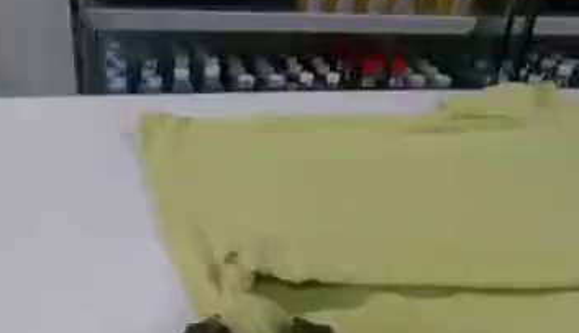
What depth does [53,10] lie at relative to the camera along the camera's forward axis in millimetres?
1602

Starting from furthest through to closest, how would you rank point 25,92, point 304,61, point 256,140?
point 25,92
point 304,61
point 256,140

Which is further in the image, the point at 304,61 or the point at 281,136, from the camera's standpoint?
the point at 304,61

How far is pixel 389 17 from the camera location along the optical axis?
127.6 centimetres

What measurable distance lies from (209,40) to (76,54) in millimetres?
455

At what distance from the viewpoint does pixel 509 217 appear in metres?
0.347

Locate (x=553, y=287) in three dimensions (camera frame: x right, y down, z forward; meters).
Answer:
(0.132, 0.062, 0.286)

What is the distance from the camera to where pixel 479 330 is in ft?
0.817

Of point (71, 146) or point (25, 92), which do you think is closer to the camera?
point (71, 146)

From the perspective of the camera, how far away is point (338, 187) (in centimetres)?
35.8

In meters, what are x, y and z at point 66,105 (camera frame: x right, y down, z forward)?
(-0.187, -0.051, 0.439)

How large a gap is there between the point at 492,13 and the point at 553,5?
21.8 centimetres

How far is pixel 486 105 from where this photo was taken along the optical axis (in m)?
0.537

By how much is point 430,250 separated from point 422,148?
0.143 m

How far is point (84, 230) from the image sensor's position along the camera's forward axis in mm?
283

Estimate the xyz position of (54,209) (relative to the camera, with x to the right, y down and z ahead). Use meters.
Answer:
(-0.135, 0.024, 0.298)

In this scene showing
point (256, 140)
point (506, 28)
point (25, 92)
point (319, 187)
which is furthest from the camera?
point (25, 92)

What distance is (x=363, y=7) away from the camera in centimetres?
129.2

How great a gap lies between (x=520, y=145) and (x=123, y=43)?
115.1 cm

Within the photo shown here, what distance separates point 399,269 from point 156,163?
175 mm

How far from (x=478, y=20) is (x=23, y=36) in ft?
4.216

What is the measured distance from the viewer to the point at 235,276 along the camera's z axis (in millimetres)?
258

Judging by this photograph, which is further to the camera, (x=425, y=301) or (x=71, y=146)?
(x=71, y=146)
